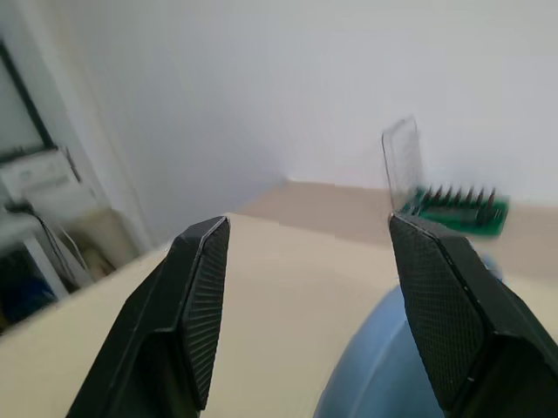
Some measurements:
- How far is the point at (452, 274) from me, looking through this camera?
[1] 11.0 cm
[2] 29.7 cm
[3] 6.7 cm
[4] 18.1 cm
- 3
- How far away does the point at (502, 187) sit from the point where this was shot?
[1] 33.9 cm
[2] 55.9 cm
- 2
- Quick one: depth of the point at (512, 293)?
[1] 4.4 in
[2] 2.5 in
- 2
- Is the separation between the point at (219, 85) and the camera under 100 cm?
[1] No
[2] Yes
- 2
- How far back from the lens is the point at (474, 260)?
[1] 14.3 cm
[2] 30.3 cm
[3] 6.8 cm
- 3
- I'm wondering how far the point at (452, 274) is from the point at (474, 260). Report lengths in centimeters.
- 0.6 cm.
